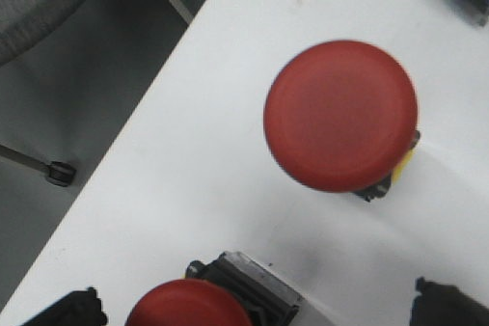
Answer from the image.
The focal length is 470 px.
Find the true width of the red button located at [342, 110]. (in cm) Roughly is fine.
approx. 4 cm
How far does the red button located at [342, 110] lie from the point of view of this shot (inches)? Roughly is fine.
approx. 5 in
